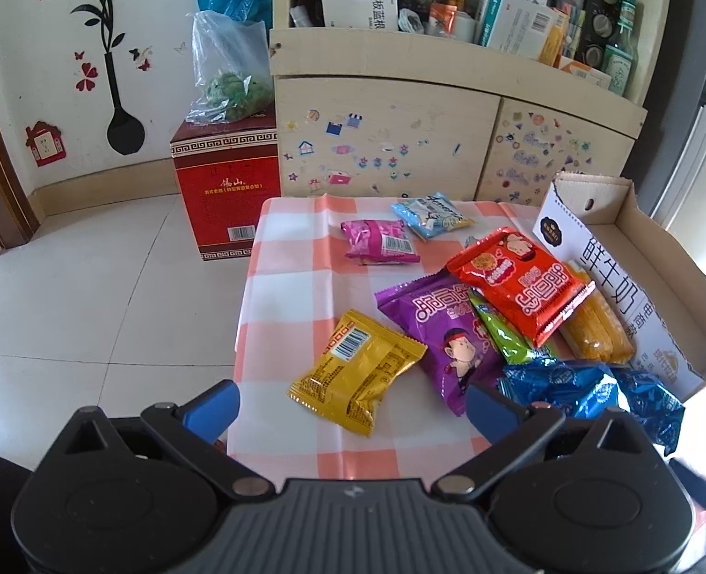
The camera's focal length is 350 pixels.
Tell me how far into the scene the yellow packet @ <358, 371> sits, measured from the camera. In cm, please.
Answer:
roughly 23.1 centimetres
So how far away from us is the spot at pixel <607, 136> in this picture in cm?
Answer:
roughly 37.5 centimetres
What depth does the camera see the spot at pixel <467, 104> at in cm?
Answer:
roughly 35.8 centimetres
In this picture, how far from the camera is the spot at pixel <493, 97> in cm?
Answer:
roughly 34.9 centimetres
